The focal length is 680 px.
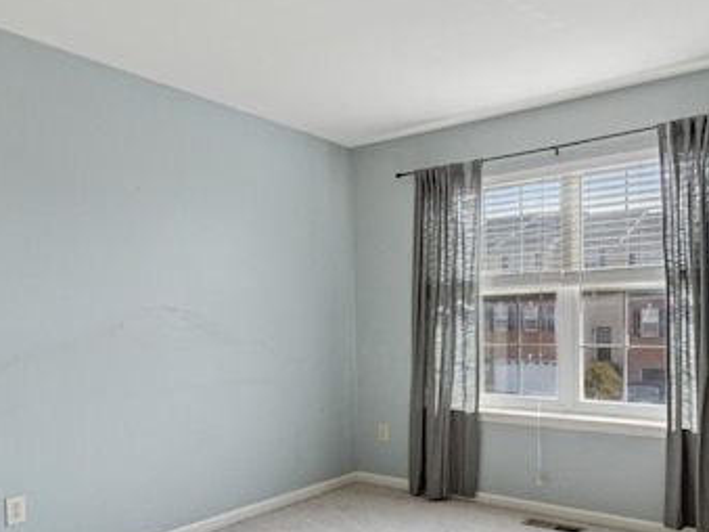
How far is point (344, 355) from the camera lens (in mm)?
4557

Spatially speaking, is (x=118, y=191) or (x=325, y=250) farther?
(x=325, y=250)

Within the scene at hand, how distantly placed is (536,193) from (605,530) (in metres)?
1.86

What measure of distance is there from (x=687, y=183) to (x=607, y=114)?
0.60 m

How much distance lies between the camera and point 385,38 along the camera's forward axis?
2.99m

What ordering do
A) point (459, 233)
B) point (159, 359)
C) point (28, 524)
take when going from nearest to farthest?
point (28, 524)
point (159, 359)
point (459, 233)

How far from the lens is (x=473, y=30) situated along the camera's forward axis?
288cm

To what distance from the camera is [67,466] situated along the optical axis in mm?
3029

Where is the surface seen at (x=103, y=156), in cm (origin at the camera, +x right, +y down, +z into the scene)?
(-116, -51, 328)

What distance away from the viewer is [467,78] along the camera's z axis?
11.3ft

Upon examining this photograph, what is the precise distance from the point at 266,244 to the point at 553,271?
1.66 m

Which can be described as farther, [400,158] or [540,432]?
[400,158]

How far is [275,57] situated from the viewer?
3206 mm

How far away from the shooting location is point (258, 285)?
3993 mm

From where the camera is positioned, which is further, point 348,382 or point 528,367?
point 348,382

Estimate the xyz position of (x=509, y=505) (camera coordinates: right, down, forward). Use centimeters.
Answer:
(90, 139, 383)

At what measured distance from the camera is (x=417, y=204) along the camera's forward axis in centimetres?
426

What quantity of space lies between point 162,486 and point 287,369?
1033mm

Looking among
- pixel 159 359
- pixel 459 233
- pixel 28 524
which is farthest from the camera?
pixel 459 233

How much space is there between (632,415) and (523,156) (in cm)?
155

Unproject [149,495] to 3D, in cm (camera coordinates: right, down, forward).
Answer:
(-99, 112, 334)

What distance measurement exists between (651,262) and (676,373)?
594 millimetres

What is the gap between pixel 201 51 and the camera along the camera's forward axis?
3.15m
